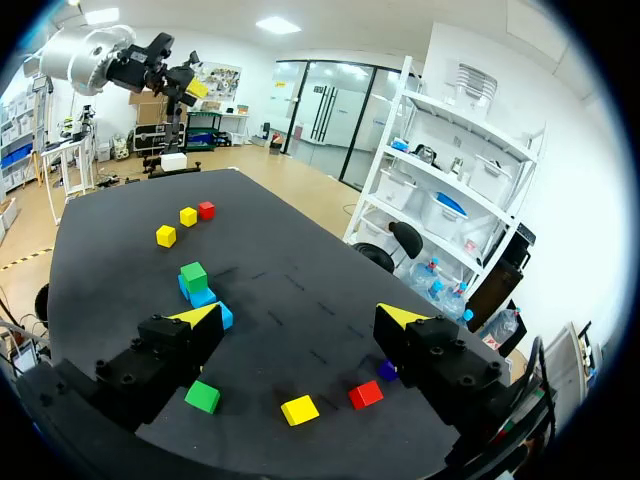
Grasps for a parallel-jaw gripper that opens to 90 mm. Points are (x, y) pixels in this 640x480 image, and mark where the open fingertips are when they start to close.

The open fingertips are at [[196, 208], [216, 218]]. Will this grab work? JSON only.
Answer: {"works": true}

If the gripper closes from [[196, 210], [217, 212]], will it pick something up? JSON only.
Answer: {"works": true}

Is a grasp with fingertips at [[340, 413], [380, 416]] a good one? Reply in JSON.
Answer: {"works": false, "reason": "slips"}

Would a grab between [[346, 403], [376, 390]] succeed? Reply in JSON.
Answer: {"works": true}

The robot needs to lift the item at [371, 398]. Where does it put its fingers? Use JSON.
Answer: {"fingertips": [[341, 399], [380, 401]]}

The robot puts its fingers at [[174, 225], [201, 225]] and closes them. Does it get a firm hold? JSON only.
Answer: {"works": false, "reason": "slips"}

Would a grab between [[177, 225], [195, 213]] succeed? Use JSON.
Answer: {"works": true}

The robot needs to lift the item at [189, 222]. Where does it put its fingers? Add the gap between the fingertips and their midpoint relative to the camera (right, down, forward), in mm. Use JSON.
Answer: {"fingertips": [[176, 220], [200, 219]], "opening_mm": 61, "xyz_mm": [-271, -30, 434]}

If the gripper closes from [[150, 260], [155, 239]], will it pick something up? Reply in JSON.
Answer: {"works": false, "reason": "slips"}

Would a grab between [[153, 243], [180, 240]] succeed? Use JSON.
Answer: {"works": true}

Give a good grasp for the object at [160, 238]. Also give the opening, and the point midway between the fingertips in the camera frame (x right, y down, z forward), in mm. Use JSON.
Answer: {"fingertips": [[151, 238], [179, 245]], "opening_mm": 71, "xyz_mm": [-281, 18, 354]}

